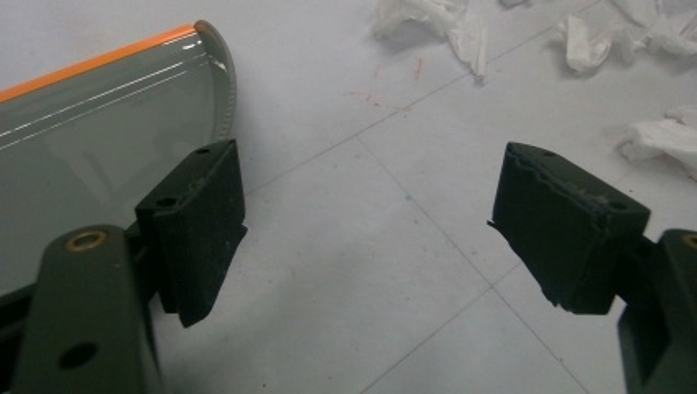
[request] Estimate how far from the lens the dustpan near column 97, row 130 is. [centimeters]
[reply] I'd estimate 17.3 cm.
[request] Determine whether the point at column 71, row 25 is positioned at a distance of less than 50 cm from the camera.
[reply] Yes
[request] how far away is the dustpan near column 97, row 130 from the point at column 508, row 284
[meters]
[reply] Best guess: 0.200 m.
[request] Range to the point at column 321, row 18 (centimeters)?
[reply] Estimated at 22.0 cm.
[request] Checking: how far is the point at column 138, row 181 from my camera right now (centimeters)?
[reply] I'd estimate 15.9 cm.
